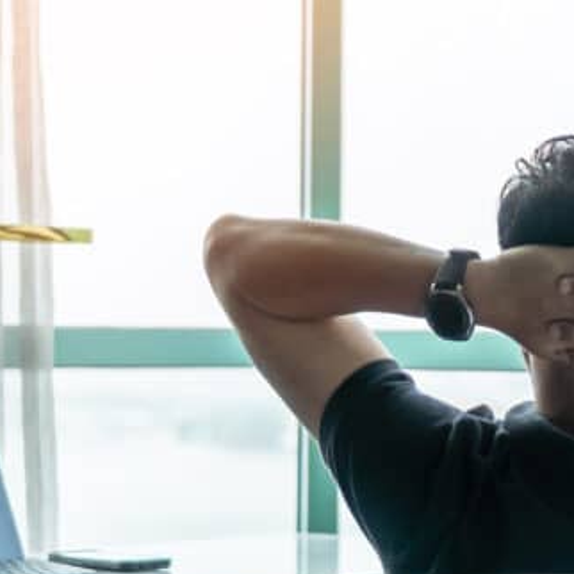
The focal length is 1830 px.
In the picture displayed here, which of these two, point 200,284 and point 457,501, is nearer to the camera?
point 457,501

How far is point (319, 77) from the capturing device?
3020 millimetres

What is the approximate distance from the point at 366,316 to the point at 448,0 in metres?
0.54

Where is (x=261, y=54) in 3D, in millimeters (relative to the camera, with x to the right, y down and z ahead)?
(-42, -387, 3094)

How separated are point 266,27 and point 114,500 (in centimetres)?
83

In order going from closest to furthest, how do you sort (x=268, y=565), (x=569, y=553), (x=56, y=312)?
1. (x=569, y=553)
2. (x=268, y=565)
3. (x=56, y=312)

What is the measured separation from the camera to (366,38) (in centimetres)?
309

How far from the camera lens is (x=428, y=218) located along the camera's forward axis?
9.99ft

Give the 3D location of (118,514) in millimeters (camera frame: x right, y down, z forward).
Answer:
(-267, 360, 2907)

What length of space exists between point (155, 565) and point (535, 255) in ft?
3.10

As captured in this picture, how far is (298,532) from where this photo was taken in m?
3.02

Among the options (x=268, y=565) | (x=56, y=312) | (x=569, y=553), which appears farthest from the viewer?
(x=56, y=312)

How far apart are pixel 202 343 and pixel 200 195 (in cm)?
27

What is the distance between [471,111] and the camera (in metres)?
3.02

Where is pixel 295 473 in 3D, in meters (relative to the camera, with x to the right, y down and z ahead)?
(0.01, 0.31, 3.08)

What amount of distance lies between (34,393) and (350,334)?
1.08 m

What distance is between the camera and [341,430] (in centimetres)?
149

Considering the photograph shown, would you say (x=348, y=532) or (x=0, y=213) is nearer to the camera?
(x=0, y=213)

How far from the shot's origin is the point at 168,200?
9.88 ft

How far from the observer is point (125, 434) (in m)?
2.91

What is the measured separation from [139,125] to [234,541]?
699mm

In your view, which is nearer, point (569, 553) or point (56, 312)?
point (569, 553)

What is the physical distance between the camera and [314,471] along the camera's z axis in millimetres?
3018
